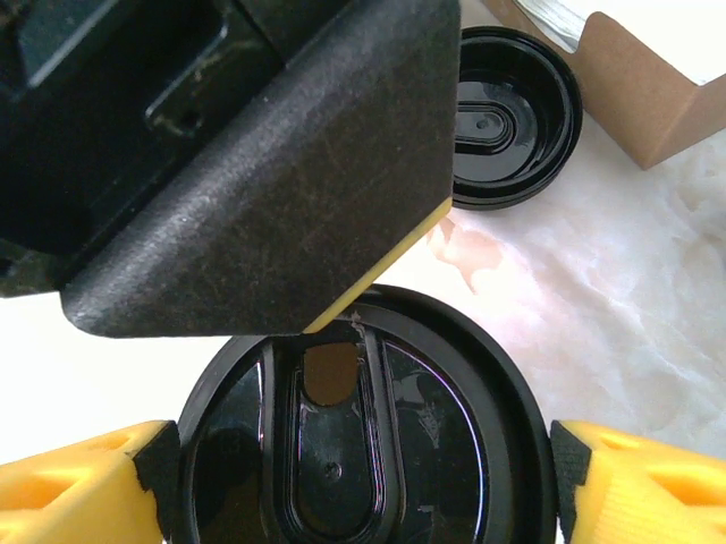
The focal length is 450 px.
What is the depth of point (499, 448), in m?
0.095
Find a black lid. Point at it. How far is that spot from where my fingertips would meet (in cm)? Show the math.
Where the fingertips would meet: at (366, 445), depth: about 9.3 cm
Black lid: at (520, 102), depth: about 23.2 cm
Ahead = object depth - fingertip depth = 23.2 - 9.3 = 13.9 cm
Right of the fingertips: about 8.1 cm
Down from the fingertips: about -12.6 cm
Distance = sqrt(ahead^2 + right^2 + down^2) = sqrt(13.9^2 + 8.1^2 + (-12.6)^2) = 20.4 cm
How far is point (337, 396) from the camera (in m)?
0.104
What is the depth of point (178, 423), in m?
0.101
